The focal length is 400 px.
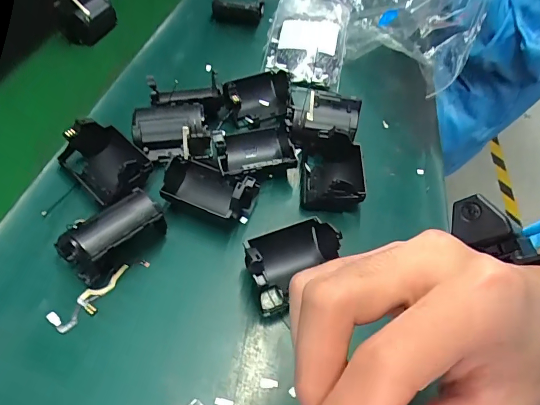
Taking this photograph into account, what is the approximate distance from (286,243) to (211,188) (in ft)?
0.30

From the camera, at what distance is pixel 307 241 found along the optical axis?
316 millimetres

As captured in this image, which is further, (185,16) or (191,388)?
(185,16)

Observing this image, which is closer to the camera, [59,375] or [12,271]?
[59,375]

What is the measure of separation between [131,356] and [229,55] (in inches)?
14.99

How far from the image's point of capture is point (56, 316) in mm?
273

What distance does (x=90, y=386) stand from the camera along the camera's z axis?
0.829ft

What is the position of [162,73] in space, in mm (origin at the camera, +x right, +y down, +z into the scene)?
(-128, -154, 471)

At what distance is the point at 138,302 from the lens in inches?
11.33

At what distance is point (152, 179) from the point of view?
35.8 centimetres

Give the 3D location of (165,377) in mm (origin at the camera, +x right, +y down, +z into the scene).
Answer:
(-69, 115, 260)

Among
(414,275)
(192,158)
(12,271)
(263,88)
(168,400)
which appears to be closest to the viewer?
(414,275)

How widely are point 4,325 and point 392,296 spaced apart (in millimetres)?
258

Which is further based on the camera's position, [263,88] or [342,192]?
[263,88]

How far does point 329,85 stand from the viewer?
46.7 cm

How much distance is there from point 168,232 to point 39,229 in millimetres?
99

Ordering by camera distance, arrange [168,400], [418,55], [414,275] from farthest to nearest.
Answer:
1. [418,55]
2. [168,400]
3. [414,275]

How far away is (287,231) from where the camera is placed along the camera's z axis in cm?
30.6

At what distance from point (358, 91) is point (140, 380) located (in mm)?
387

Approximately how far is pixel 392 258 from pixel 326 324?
3.5 centimetres

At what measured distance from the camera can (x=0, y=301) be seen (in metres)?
0.27

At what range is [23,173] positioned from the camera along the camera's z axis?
0.57 meters

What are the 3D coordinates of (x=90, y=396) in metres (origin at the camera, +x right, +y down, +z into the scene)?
(-0.113, 0.122, 0.249)
